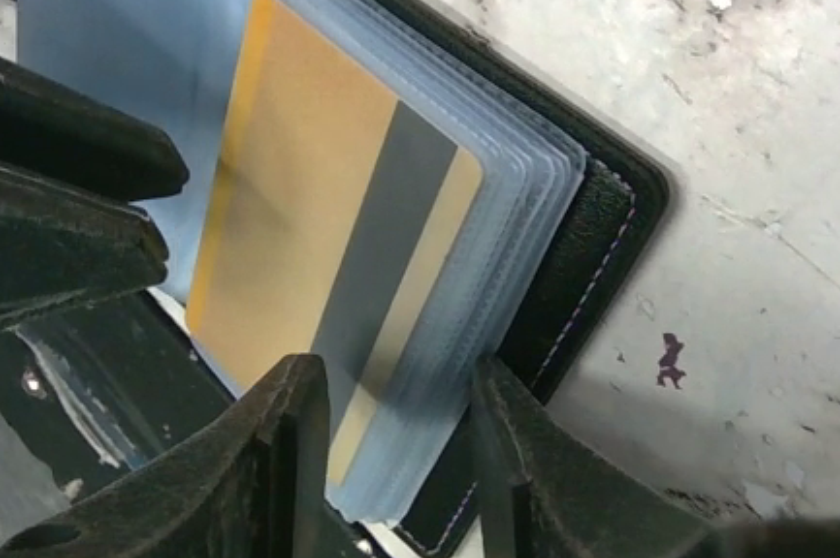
Along the gripper's pointing direction, how far is the fingertip plane from the tan-gold credit card at 346,185 (cm)?

Around 2.1 centimeters.

How far is the black card holder at 619,204 from the end effector fingertips (cm)?

Around 5.1 centimeters.

State the lateral offset of the tan-gold credit card at 346,185 with respect to the gripper tips. Measure in cm.

Left by 0.9 centimeters.

